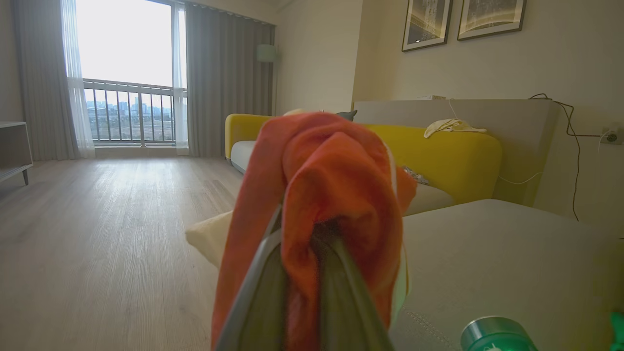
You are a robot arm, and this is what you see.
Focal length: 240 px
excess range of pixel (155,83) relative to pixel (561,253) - 2392mm.
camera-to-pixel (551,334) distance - 363mm.
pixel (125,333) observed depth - 691mm.
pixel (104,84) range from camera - 2706mm.
